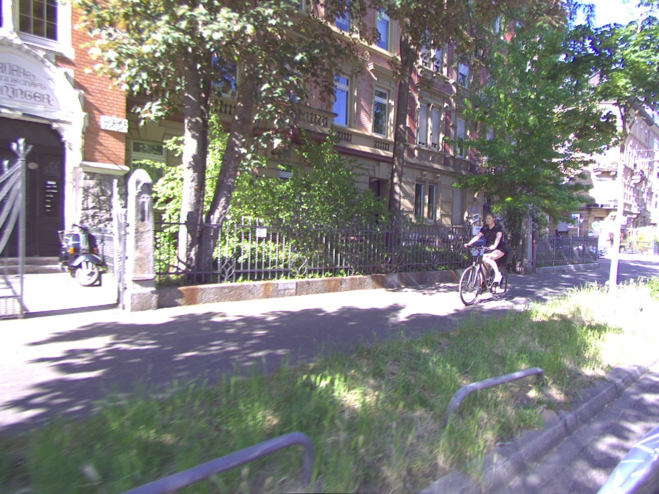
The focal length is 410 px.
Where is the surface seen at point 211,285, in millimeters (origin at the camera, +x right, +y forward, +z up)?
(-1897, 6519, -596)

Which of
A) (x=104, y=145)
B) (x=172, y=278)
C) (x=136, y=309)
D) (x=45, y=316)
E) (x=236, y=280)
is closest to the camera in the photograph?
(x=45, y=316)

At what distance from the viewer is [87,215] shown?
30.8ft

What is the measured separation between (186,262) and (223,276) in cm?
69

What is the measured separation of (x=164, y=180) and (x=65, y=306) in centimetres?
392

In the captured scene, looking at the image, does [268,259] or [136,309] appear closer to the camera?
[136,309]

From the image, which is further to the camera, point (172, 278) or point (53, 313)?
point (172, 278)

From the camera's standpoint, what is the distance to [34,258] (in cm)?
887

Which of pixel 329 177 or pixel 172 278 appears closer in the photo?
pixel 172 278

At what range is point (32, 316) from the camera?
5059 mm

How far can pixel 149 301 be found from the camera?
231 inches

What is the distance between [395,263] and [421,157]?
10470 mm

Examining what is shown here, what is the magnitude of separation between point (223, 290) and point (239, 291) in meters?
0.30

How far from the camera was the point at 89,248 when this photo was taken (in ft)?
25.1

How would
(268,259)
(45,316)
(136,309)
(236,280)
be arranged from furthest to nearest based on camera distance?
1. (268,259)
2. (236,280)
3. (136,309)
4. (45,316)

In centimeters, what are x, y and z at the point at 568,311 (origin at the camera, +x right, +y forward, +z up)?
(412, 718, -107)

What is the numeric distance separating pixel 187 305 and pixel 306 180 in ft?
21.6

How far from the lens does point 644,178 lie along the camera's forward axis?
47.1 m

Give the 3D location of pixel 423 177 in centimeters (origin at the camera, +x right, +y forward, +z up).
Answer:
(440, 1926, 316)

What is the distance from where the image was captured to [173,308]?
5945mm

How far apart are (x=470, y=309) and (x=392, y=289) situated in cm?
203

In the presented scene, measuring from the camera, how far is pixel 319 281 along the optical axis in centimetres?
797

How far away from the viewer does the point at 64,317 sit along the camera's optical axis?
515cm
